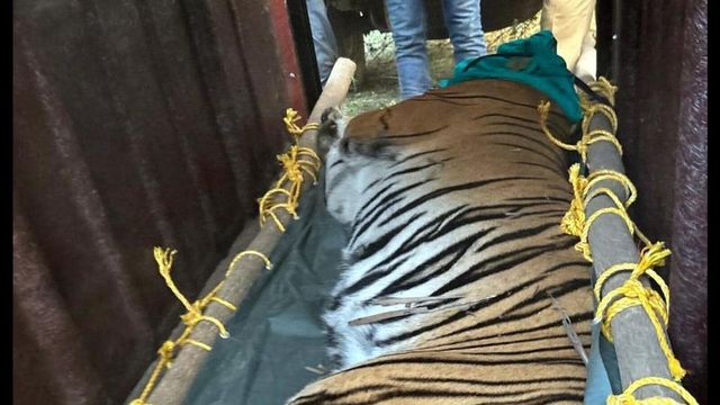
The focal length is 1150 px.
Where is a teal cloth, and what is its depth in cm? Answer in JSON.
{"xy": [527, 70], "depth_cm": 387.5}
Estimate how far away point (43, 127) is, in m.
2.795
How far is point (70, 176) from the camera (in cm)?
288.4
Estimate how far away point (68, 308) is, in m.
2.824
